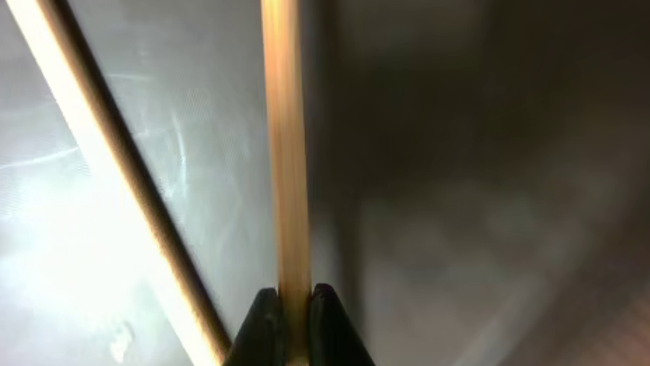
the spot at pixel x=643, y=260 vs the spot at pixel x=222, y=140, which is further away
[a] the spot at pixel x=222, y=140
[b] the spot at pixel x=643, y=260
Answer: b
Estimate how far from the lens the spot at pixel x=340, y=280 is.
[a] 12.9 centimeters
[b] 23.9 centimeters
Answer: a
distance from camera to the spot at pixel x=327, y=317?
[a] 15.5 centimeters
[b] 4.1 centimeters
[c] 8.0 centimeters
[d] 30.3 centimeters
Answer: c
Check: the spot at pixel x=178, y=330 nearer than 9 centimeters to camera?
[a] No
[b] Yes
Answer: a
